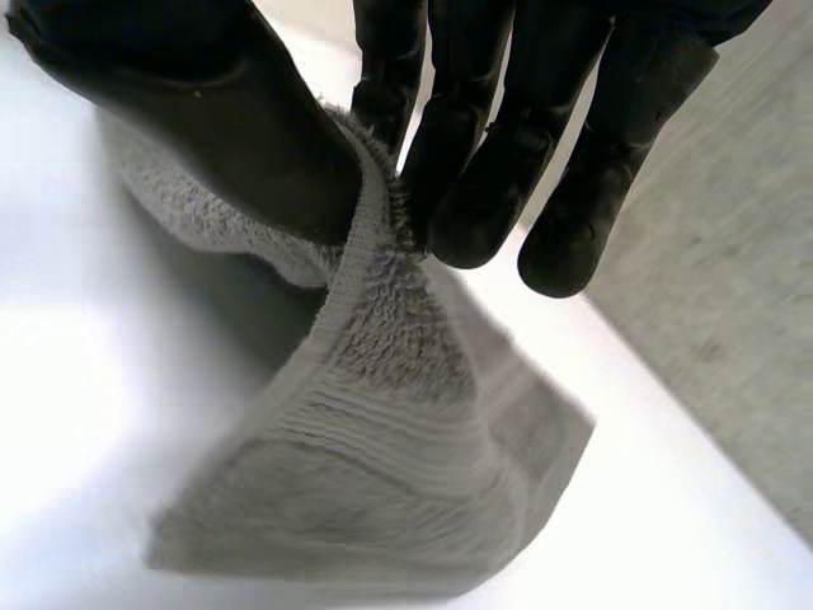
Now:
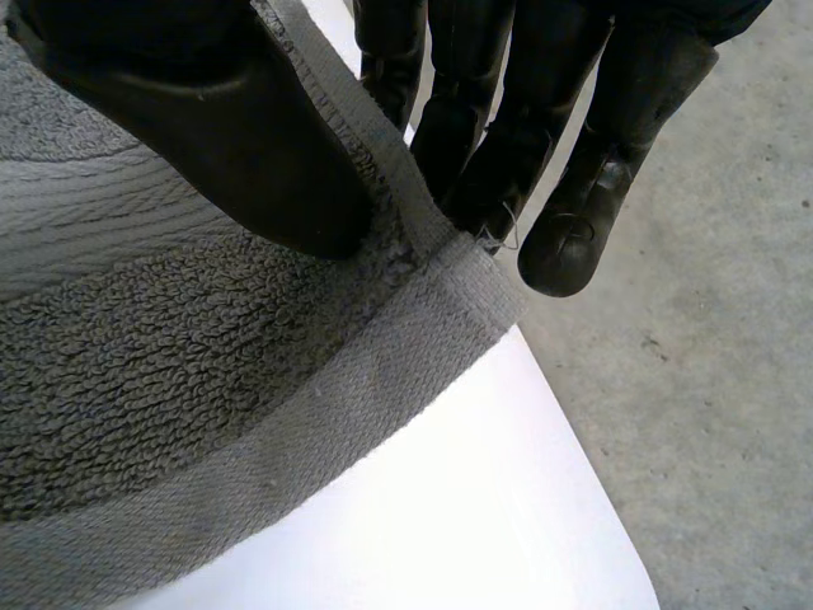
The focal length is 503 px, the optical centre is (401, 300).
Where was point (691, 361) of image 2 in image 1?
out of view
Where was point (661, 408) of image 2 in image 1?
out of view
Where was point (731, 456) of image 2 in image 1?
out of view
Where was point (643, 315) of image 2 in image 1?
out of view
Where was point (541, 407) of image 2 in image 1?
[794, 553]
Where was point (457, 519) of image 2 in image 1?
out of view
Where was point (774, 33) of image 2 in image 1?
out of view
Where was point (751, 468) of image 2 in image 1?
out of view
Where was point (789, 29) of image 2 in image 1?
out of view
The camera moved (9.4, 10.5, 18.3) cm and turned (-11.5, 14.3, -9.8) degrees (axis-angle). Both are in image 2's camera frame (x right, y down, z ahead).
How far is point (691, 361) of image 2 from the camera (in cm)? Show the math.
Same point in image 1: out of view, so can't triangulate
Depth by eye ~ 45.5 cm
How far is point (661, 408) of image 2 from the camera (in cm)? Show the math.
Same point in image 1: out of view, so can't triangulate
Depth by eye ~ 47.3 cm
